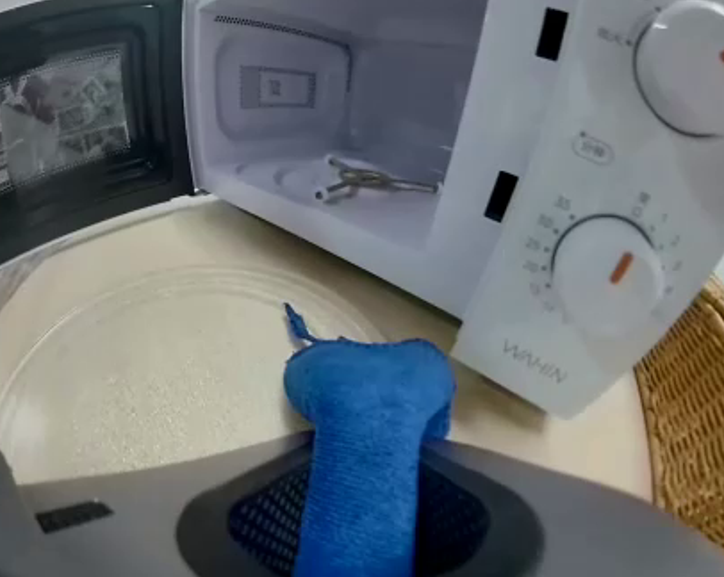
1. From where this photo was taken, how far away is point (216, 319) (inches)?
Roughly 6.5 in.
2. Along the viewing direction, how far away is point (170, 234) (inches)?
Estimated at 9.6 in.
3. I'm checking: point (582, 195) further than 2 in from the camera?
yes
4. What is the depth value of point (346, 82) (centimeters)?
Estimated at 38.5 cm.
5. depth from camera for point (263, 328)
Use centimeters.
Depth: 16.6 cm.
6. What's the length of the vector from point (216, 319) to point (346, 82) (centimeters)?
I get 42.8 cm.
